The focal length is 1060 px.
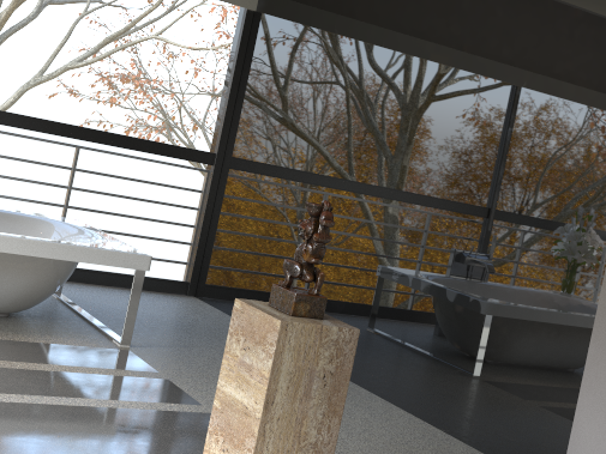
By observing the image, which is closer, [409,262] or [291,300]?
[291,300]

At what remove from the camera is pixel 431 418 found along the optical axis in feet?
17.7

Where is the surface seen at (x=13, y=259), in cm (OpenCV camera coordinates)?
(-150, 17, 565)

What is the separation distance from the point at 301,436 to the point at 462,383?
6.70 ft

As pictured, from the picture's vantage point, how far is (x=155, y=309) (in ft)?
23.4

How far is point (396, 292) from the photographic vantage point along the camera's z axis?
580cm

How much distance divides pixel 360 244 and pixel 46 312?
1.87 m

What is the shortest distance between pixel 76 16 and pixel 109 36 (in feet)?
37.1

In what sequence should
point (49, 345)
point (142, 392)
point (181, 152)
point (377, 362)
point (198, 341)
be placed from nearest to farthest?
point (142, 392) < point (49, 345) < point (377, 362) < point (198, 341) < point (181, 152)

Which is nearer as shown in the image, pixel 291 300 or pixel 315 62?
pixel 291 300

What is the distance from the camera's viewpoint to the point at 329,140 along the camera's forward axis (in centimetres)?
666

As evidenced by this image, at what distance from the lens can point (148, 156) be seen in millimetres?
9583

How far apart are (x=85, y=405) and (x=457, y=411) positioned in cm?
181

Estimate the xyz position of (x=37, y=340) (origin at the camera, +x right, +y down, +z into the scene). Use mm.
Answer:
(-1344, 576, 5533)

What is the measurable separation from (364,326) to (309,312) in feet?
8.78

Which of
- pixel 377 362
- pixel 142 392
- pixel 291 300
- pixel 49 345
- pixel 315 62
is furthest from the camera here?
pixel 315 62

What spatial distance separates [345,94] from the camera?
21.6ft

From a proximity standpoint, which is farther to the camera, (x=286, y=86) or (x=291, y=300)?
(x=286, y=86)

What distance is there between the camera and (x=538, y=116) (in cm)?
500

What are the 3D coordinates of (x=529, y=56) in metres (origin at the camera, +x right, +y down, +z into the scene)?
(1.11, -0.83, 5.12)

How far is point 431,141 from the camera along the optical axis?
572 centimetres

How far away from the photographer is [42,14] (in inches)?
350

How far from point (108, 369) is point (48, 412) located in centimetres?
92
